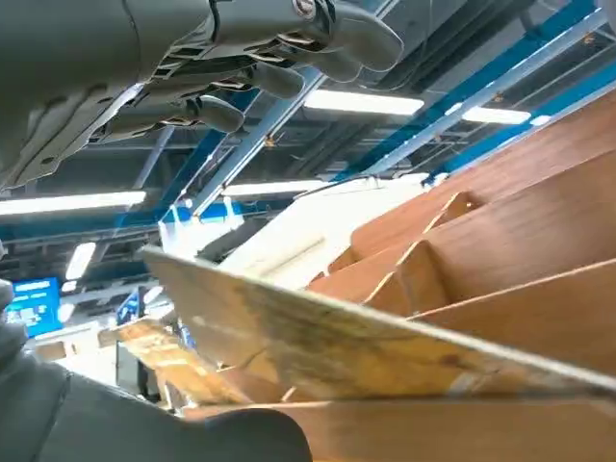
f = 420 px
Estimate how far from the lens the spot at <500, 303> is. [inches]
Close to 3.7 inches.
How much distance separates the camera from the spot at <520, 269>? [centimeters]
Around 15.9 centimeters.
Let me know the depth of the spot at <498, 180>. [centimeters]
19.8 centimeters or so.
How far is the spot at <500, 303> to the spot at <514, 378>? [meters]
0.033 meters or so.
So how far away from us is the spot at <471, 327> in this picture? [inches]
I'd estimate 4.0 inches.
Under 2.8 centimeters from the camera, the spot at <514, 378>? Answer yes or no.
No.
